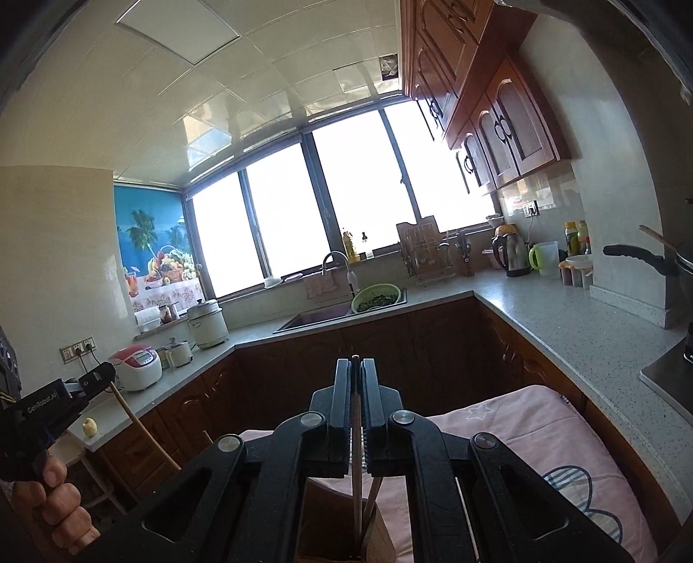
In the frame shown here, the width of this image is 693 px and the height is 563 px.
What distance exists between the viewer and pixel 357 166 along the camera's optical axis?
195.0cm

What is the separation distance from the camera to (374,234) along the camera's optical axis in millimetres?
2017

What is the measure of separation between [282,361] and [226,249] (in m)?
1.364

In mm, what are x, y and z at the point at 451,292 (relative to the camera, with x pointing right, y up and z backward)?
(521, 27, -1332)

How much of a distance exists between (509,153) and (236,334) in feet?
6.953

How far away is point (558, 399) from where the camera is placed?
0.392m

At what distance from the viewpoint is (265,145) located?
6.528 ft

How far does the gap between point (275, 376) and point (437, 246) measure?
1298 mm

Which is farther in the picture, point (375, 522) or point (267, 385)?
point (267, 385)

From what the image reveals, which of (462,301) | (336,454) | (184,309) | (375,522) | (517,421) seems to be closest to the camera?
(336,454)

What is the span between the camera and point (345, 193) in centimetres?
201.0

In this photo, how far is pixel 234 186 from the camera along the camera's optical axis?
2.152 meters

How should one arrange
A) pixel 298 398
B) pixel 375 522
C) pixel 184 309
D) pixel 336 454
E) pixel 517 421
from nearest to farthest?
1. pixel 336 454
2. pixel 375 522
3. pixel 517 421
4. pixel 298 398
5. pixel 184 309

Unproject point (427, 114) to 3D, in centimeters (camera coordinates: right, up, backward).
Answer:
(52.7, 127.0, -148.7)

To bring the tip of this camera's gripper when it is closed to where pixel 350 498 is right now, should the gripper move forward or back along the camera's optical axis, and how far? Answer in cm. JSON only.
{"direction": "forward", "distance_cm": 8.3}

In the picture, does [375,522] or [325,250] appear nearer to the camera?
[375,522]

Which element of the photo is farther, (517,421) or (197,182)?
(197,182)

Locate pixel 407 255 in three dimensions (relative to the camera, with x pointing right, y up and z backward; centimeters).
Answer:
(35.3, 26.3, -165.5)

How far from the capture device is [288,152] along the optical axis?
2.018 m

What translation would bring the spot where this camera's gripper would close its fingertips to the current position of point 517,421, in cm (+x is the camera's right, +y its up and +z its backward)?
(31.5, -20.0, -26.6)

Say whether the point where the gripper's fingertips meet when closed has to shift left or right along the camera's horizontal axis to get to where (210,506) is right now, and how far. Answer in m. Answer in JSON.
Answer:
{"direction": "left", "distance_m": 0.034}

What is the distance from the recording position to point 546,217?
1140mm

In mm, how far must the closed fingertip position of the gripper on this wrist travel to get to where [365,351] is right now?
1309

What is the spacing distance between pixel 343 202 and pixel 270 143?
2.901 feet

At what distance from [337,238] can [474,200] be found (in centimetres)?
112.5

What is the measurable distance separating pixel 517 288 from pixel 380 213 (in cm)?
124.8

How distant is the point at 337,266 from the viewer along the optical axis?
1.918 metres
